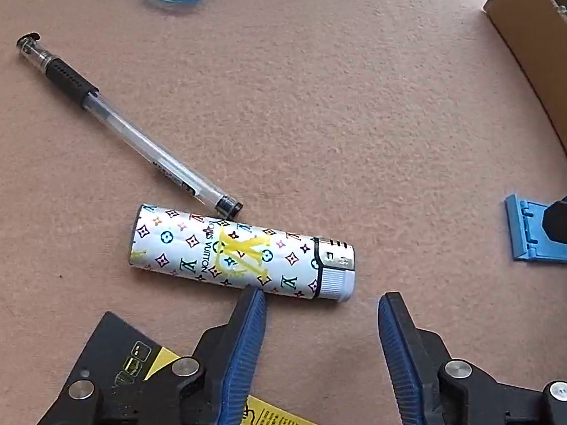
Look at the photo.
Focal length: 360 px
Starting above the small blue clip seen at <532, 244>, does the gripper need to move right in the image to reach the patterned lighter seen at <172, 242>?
no
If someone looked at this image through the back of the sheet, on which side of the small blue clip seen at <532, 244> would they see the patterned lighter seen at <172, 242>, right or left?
right
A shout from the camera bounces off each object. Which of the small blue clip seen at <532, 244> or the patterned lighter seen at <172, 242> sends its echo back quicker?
the patterned lighter
